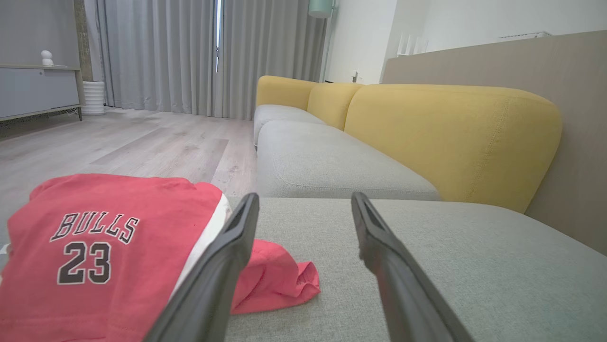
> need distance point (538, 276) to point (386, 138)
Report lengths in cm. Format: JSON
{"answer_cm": 92.4}
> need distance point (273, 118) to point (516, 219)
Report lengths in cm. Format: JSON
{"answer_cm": 148.1}
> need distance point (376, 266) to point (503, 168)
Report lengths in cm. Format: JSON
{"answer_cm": 85.1}
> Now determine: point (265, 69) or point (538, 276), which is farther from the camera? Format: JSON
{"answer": "point (265, 69)"}
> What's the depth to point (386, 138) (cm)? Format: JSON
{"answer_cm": 115.9}
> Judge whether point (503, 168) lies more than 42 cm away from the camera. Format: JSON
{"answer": true}
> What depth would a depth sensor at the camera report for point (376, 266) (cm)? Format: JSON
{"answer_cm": 7.8}
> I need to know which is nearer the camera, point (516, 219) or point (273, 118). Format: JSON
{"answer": "point (516, 219)"}
